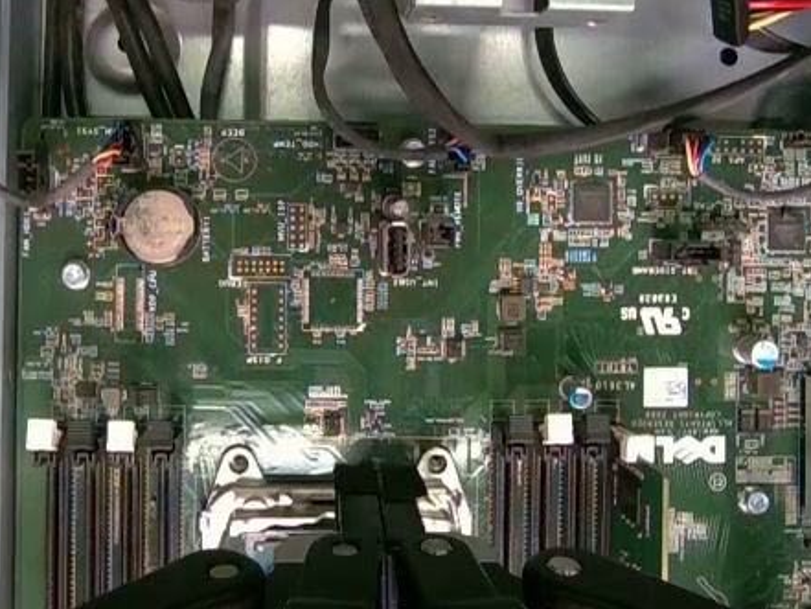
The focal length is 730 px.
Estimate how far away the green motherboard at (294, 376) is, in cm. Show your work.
Physical size: about 22.5 cm
Edge pixels: (19, 372), (802, 384)
Size in the image = sqrt((802 - 19)^2 + (384 - 372)^2) = 783 px
Depth = focal length * physical size / size in the image = 730 * 22.5 / 783 = 21.0 cm
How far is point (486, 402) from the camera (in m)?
0.207
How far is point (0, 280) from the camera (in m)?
0.198
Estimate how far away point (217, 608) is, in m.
0.098
